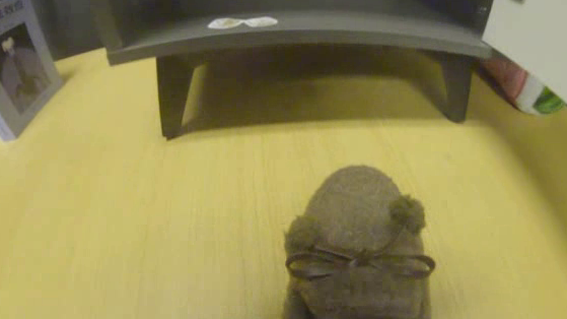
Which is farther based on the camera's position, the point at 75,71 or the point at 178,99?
the point at 75,71

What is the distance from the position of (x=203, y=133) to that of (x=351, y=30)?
0.621ft

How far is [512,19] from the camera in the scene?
8.80 inches

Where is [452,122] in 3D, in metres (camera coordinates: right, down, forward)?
(0.198, -0.060, 0.361)

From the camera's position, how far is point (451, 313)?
7.25 inches

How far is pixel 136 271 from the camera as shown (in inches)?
8.68

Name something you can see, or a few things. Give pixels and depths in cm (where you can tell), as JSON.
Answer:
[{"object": "yellow wooden tabletop", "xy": [92, 256], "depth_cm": 23.2}, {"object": "brown fuzzy slipper", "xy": [358, 242]}, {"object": "grey shoe cabinet", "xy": [285, 28], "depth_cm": 25.0}]

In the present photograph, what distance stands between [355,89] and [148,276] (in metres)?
0.334

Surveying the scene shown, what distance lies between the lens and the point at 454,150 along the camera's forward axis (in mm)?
319

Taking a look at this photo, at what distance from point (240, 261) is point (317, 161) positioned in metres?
0.129

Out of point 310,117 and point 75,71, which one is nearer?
point 310,117

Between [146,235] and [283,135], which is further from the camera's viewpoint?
[283,135]

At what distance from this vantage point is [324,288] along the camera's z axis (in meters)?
0.144

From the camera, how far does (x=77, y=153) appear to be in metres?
0.340

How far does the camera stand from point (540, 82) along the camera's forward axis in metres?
0.366

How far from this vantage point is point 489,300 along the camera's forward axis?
7.45 inches

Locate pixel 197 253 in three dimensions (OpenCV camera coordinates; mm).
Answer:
(-65, 78, 232)

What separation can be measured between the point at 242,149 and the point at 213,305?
173mm
